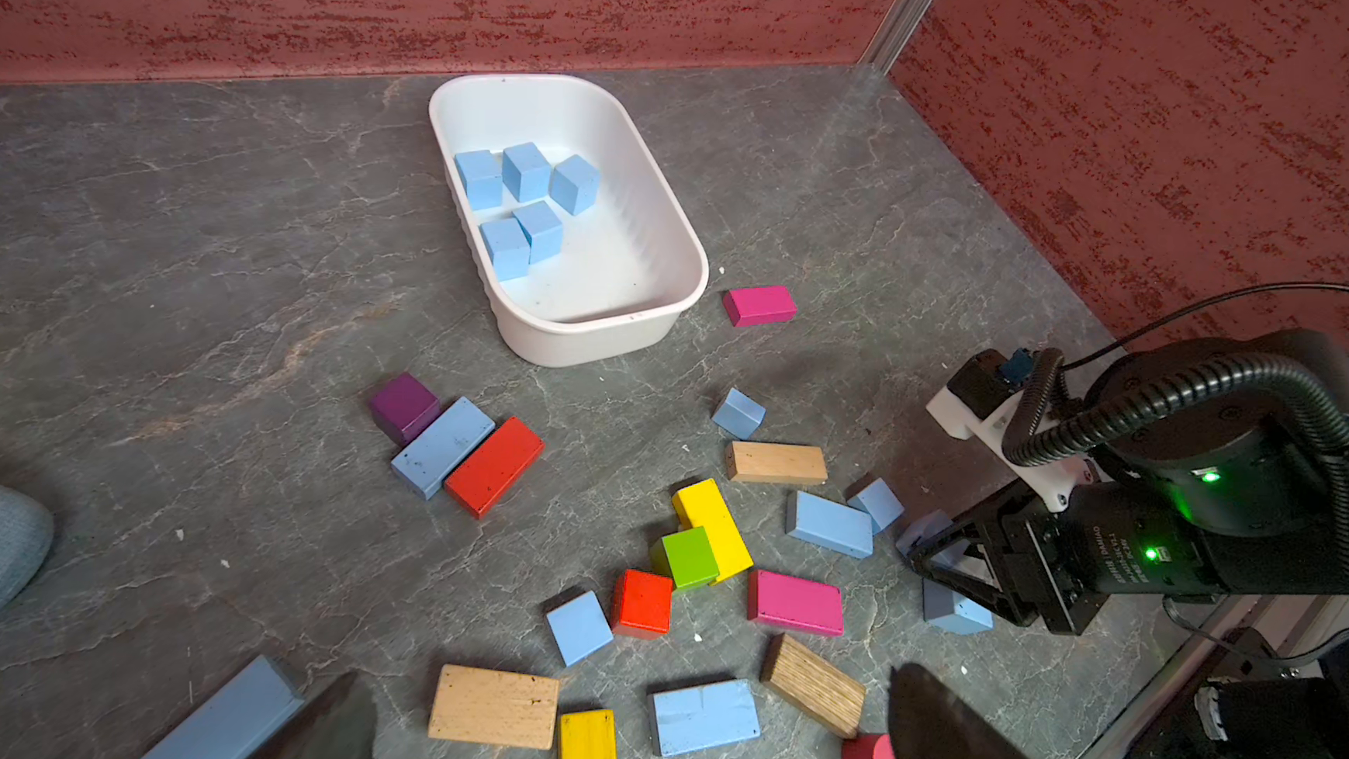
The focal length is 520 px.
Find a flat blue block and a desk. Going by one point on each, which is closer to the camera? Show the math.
Flat blue block: pixel (702, 717), depth ≈ 29.3 cm
Desk: pixel (174, 258), depth ≈ 35.6 cm
Depths: 29.3 < 35.6
Answer: flat blue block
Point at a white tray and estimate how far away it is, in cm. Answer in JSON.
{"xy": [579, 339], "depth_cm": 34.5}
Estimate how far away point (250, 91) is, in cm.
44.3
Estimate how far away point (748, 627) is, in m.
0.34
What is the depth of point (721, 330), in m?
0.46
